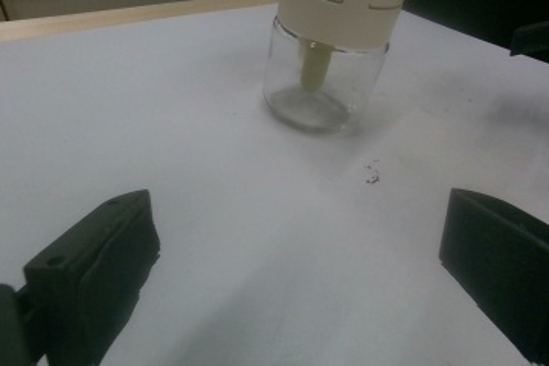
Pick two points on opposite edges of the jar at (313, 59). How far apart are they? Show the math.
Actual size ≈ 7.9 cm
Edge pixels: (269, 53), (381, 70)
Apparent size = √((381 − 269)² + (70 − 53)²) = 113 px
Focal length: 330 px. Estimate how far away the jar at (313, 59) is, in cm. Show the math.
Distance from the camera = focal length × actual size / apparent size = 330 × 7.9 / 113 = 23.1 cm
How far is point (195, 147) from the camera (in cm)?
22.3
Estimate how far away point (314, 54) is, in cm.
21.1
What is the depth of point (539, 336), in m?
0.063
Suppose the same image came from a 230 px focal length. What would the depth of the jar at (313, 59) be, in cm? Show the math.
Distance from the camera = focal length × actual size / apparent size = 230 × 7.9 / 113 = 16.1 cm
